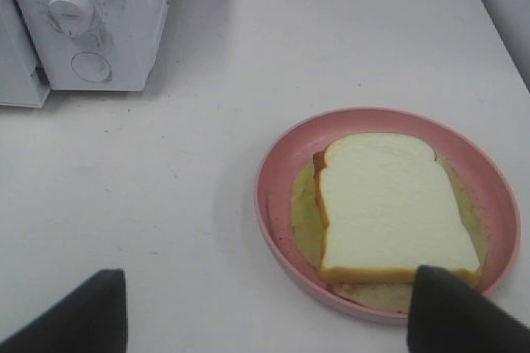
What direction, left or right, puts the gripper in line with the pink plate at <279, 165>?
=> right
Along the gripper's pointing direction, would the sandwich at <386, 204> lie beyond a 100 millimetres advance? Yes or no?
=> yes
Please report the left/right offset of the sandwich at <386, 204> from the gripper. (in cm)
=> 9.3 centimetres right
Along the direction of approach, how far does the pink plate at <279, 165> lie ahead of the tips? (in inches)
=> 12.8 inches
